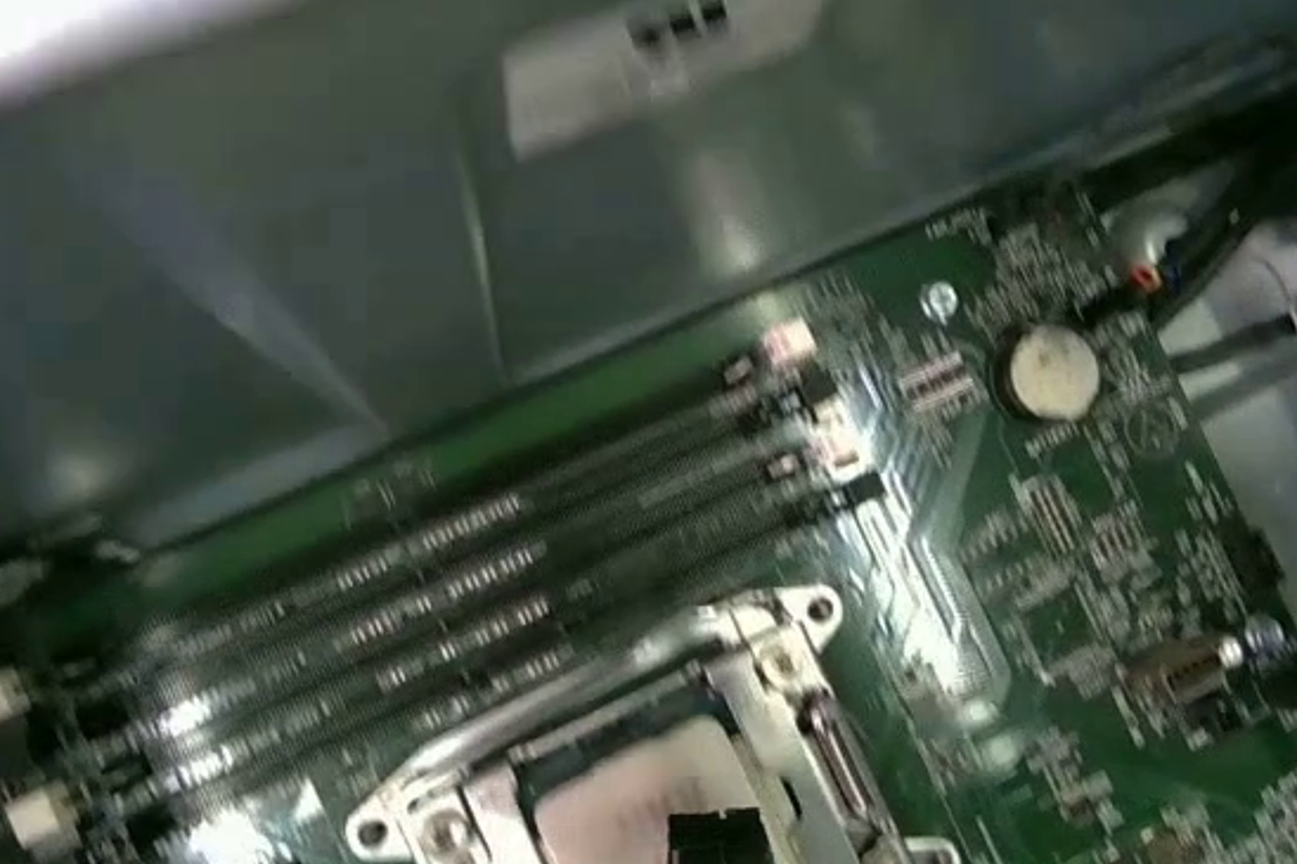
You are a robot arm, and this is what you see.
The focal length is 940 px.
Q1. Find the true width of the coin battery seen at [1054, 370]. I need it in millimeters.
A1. 22 millimeters.

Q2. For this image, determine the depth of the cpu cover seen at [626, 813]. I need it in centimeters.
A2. 17.1 centimeters.

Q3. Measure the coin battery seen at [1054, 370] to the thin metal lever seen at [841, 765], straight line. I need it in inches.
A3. 3.6 inches.

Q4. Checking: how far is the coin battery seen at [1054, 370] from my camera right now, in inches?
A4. 7.6 inches.

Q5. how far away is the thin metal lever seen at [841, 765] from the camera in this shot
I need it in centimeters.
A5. 17.8 centimeters.

